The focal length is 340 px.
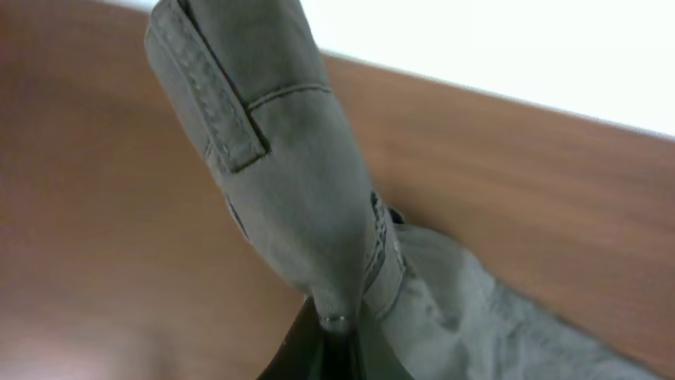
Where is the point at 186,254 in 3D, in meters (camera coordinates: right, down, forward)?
(-0.159, 0.071, 0.365)

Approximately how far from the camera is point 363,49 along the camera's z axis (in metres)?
0.42

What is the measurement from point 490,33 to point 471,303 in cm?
26.4

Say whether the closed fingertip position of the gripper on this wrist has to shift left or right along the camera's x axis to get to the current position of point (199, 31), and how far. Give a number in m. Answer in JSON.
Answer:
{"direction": "left", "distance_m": 0.032}

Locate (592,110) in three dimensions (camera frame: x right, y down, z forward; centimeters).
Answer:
(29.2, -8.9, 38.4)

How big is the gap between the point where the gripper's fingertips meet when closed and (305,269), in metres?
0.02

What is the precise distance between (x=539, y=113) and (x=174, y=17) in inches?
16.75

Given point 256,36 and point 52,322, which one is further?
point 52,322

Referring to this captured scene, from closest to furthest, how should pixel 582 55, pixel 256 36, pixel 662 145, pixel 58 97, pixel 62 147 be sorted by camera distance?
pixel 256 36 → pixel 582 55 → pixel 662 145 → pixel 62 147 → pixel 58 97

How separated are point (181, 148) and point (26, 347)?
9.99 inches

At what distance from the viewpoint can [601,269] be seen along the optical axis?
328 millimetres

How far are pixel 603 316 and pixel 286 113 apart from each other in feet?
1.21

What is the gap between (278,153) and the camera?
0.09 meters

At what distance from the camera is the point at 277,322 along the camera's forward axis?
0.33m

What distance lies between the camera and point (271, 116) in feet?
0.28

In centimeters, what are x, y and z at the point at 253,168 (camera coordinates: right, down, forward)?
(-2.0, -0.5, 8.6)

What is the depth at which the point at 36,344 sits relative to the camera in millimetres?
340

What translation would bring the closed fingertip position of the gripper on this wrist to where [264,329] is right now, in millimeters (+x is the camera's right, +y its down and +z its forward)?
(-68, 101, 235)

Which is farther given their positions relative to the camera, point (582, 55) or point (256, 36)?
point (582, 55)

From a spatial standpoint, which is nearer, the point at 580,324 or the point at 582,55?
the point at 580,324

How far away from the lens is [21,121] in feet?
1.50

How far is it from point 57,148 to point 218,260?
27.7 centimetres

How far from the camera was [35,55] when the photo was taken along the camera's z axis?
507mm

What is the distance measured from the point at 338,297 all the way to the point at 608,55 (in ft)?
1.26

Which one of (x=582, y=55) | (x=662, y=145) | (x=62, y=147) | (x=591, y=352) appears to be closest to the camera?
(x=591, y=352)

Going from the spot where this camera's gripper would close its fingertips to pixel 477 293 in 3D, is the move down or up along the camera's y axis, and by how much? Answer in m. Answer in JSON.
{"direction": "down", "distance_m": 0.053}

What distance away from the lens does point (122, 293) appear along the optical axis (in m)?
0.35
